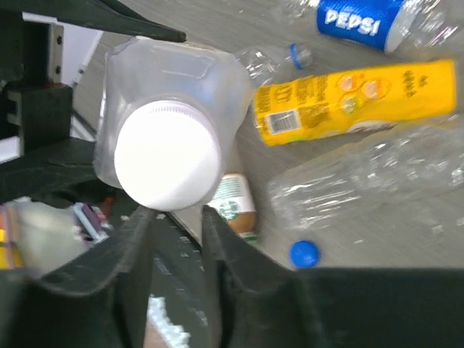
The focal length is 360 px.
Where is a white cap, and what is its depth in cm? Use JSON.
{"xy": [168, 162], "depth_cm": 12.9}
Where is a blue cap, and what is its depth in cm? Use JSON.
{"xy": [303, 253], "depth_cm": 37.5}
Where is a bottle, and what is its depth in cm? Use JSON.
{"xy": [178, 85], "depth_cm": 15.1}
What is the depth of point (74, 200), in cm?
53.5
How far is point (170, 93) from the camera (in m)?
0.149
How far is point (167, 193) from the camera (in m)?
0.133
